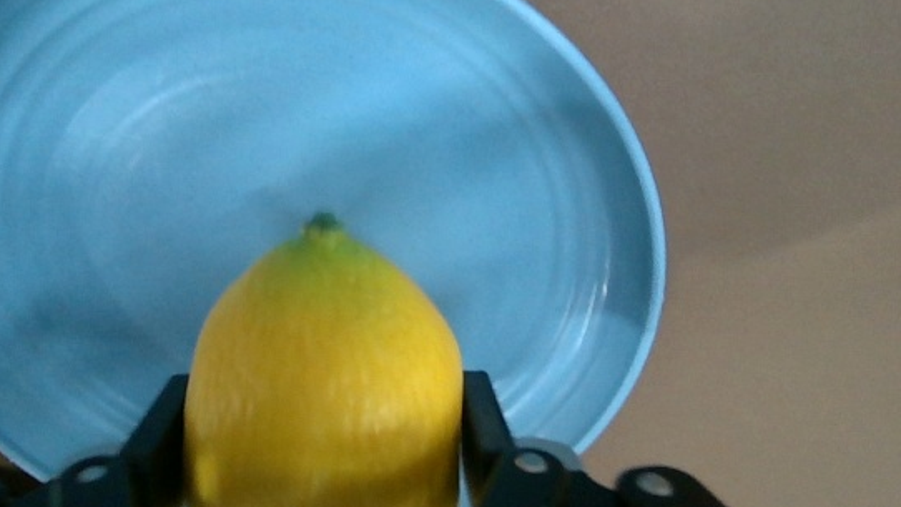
**Question:** Vertical offset of the blue plate at (253, 127) w.r.t. gripper axis, end-effector frame.
**Answer:** Offset is 6.8 centimeters up.

**Question:** Figure out if the end effector must move up or down in its own image frame to point at the lemon at (320, 378).
**Answer:** Move up in the image.

**Question:** Please report the distance between the lens and the lemon at (320, 378).
**Answer:** About 11.3 centimeters from the camera.

**Question:** For the next grasp on the blue plate at (253, 127), shift left or shift right?
**Answer:** Should be left.

**Question:** How far away does the blue plate at (253, 127) sit from the point where this was shot?
**Answer:** Around 16.0 centimeters.

